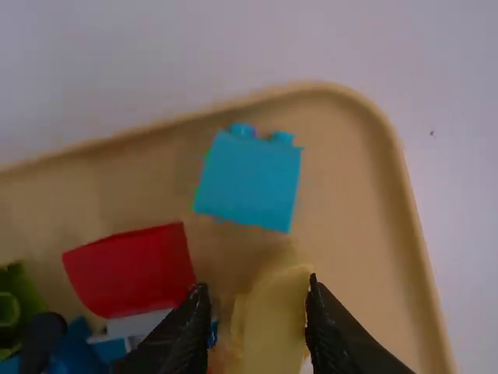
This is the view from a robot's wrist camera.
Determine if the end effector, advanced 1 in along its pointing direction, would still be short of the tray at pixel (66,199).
yes
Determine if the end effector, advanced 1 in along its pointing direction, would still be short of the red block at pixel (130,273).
no
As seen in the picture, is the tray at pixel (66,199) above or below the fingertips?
above
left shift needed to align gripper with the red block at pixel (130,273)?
yes
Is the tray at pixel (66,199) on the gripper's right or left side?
left
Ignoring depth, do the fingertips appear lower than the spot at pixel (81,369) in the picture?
no
